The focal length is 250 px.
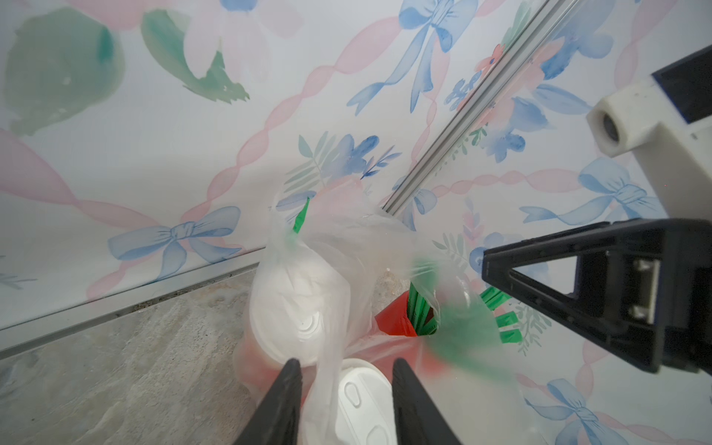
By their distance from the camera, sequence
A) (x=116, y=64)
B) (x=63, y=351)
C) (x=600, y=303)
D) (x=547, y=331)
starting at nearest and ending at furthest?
(x=600, y=303), (x=116, y=64), (x=63, y=351), (x=547, y=331)

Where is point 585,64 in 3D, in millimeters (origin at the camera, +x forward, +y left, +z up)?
(401, -379, 245)

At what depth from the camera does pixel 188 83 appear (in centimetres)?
19.8

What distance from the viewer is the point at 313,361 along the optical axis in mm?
204

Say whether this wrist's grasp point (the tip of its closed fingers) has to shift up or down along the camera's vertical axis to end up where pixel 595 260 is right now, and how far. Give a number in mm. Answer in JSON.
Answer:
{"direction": "up", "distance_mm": 33}

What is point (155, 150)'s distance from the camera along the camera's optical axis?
22.2 centimetres

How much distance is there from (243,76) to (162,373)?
0.310 meters

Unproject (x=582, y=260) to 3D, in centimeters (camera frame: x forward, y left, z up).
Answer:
(14.0, -13.1, -1.8)

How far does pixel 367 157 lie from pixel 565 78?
13.97 inches

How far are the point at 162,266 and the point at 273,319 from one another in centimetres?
23.4

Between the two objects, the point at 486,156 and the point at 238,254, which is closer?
the point at 238,254

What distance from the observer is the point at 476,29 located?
357 millimetres

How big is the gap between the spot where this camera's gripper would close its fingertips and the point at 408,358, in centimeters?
17.9

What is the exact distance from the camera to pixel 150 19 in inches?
6.28

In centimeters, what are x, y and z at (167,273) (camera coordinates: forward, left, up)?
(35.0, 25.7, -6.2)

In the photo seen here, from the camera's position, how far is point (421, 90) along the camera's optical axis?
1.279 feet

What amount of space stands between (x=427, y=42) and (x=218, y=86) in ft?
0.853

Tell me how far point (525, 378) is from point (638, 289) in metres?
0.593

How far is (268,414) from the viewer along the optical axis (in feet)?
0.219

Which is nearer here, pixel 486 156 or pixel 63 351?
pixel 63 351

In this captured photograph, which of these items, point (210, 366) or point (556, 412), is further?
point (556, 412)

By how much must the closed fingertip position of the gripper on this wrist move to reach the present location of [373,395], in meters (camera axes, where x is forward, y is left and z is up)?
(0.104, -0.019, -0.076)

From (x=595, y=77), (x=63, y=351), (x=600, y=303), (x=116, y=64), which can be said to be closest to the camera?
(x=600, y=303)

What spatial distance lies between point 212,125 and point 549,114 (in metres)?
0.537

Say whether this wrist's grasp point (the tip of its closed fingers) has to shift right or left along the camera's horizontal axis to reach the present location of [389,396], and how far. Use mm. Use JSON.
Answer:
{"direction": "right", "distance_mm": 33}

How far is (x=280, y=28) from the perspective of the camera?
0.207 m

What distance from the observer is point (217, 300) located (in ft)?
1.150
